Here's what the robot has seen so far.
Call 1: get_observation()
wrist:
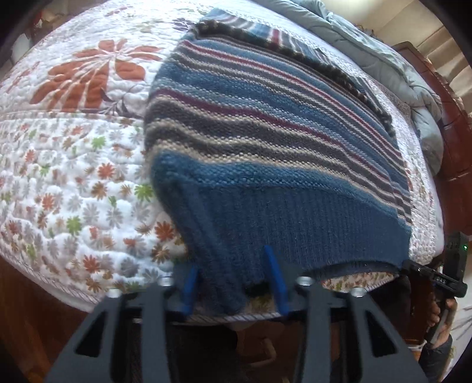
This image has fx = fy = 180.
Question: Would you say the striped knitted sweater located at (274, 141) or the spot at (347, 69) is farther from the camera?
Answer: spot at (347, 69)

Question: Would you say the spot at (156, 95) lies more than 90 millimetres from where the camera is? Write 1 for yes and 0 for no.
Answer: 1

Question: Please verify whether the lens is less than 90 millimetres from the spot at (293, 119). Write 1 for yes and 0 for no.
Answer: 0

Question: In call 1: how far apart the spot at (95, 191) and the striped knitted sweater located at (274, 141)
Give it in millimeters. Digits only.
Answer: 156

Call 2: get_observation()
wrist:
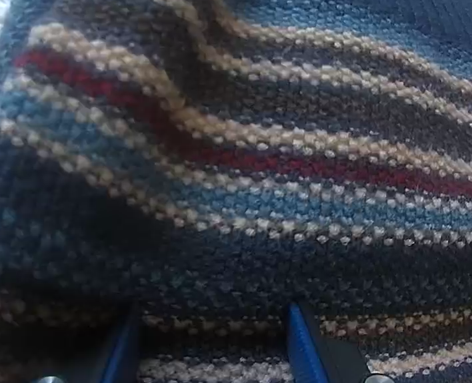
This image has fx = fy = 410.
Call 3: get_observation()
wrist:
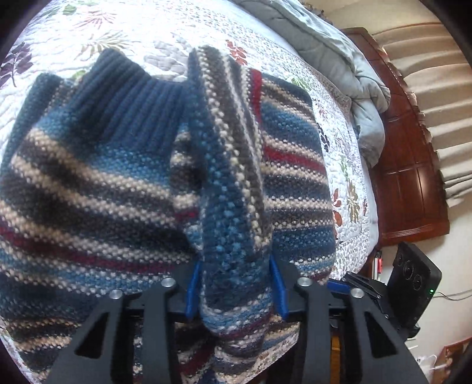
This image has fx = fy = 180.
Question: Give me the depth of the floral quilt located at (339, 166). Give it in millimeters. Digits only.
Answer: 443

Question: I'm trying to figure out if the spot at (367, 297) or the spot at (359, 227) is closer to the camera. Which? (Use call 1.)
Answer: spot at (367, 297)

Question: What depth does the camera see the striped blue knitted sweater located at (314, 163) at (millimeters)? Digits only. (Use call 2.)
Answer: 120

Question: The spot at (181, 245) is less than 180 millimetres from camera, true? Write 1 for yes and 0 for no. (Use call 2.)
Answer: 1

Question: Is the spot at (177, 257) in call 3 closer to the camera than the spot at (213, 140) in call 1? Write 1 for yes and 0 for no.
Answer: 1

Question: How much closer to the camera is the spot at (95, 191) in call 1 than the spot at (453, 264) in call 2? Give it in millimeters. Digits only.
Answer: 22

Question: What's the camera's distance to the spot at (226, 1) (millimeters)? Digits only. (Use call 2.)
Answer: 130

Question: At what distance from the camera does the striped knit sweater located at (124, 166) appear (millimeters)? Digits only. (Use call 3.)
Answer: 98

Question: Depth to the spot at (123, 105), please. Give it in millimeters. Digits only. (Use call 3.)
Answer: 99

